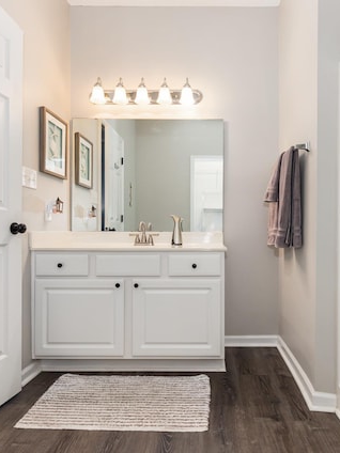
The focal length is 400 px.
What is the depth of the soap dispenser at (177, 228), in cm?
275.6
